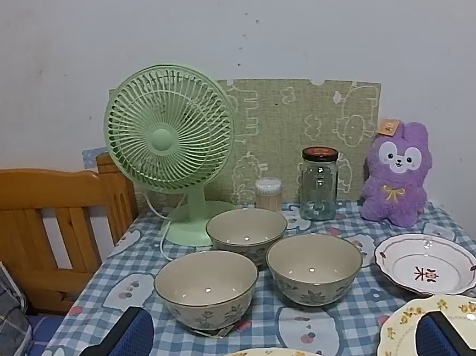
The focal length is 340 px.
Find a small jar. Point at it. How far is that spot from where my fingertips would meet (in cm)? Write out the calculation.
Where the fingertips would meet: pixel (282, 304), depth ≈ 13.1 cm
Small jar: pixel (321, 160), depth ≈ 64.2 cm
Ahead = object depth - fingertip depth = 64.2 - 13.1 = 51.1 cm
Right of the fingertips ≈ 7.3 cm
Down from the fingertips ≈ -14.2 cm
Distance = sqrt(ahead^2 + right^2 + down^2) = sqrt(51.1^2 + 7.3^2 + (-14.2)^2) = 53.5 cm
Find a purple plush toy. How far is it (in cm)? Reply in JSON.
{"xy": [400, 160], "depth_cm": 65.3}
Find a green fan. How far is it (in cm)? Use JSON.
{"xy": [168, 115], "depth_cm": 46.1}
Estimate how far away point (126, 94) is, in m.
0.457
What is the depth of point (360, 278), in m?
0.512
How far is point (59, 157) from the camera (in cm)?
69.3
